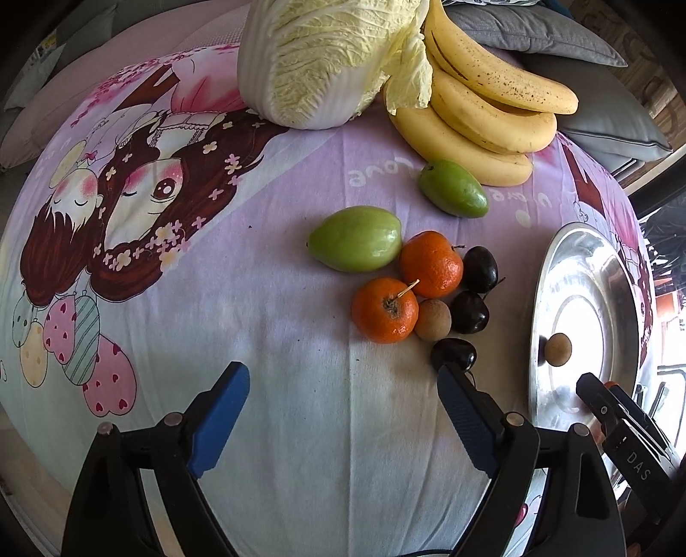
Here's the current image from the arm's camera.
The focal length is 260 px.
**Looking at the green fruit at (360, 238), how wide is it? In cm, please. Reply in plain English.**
Around 3.7 cm across.

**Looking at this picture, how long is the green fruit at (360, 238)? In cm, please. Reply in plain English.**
5.3 cm or so.

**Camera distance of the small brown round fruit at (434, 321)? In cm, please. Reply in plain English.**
Close to 14.7 cm.

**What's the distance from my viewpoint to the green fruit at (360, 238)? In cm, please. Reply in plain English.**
About 13.8 cm from the camera.

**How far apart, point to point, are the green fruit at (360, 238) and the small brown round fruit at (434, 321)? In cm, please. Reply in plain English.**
Estimated: 6.4 cm.

